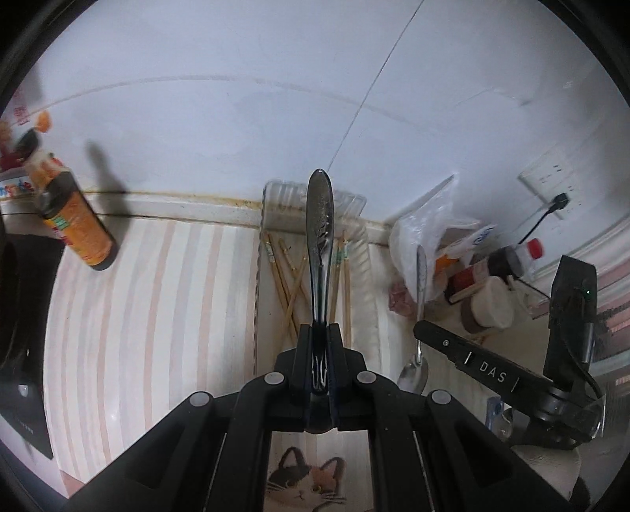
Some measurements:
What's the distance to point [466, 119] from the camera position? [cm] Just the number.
19.3
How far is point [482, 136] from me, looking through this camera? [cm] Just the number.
20.9
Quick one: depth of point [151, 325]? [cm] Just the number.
27.1
